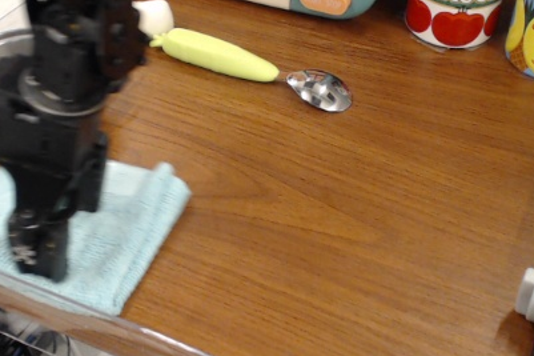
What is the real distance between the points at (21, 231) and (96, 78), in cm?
8.1
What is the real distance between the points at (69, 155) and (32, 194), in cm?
2.5
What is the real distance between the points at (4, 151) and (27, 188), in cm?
2.4
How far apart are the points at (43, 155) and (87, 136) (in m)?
0.023
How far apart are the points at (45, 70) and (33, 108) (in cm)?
2.0
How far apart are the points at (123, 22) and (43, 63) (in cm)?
4.4
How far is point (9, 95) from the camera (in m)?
0.373
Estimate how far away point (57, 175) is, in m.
0.399
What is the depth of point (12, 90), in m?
0.371
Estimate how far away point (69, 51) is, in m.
0.352
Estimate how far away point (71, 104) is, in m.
0.370
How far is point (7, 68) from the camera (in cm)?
38.1
